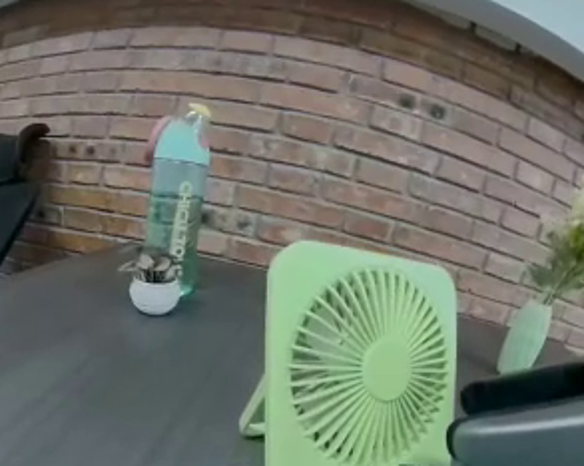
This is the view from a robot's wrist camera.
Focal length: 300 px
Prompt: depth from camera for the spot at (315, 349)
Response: Roughly 13.7 centimeters from the viewpoint.

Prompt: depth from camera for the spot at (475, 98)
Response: Roughly 63.2 centimeters from the viewpoint.

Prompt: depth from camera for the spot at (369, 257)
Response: Roughly 16.3 centimeters from the viewpoint.

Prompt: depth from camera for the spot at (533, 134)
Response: Roughly 61.7 centimeters from the viewpoint.

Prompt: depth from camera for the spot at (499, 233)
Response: Roughly 64.2 centimeters from the viewpoint.

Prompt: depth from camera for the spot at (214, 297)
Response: Roughly 46.7 centimeters from the viewpoint.

